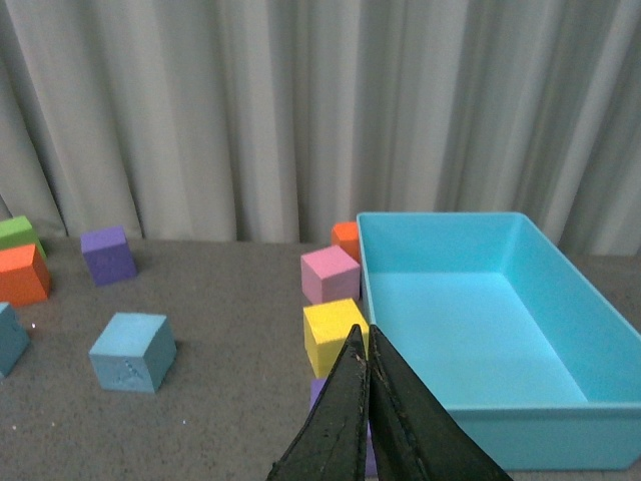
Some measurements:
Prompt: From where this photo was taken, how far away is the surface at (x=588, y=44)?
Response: 55.8 cm.

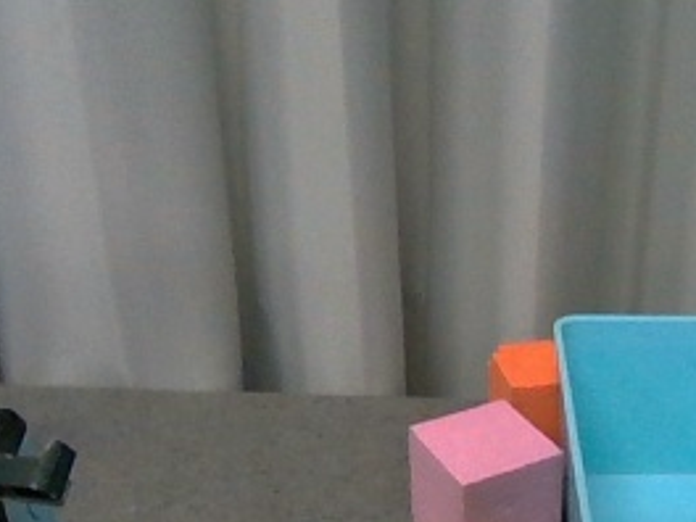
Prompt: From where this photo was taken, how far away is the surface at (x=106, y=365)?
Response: 72.8 cm.

